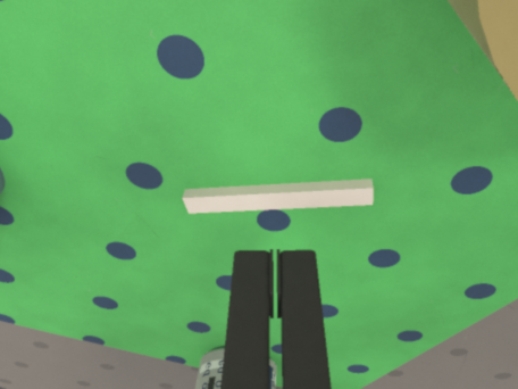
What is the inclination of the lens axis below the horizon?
approx. 44°
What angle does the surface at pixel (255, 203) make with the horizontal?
approx. 0°
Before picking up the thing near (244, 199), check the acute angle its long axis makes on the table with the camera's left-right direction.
approx. 10°
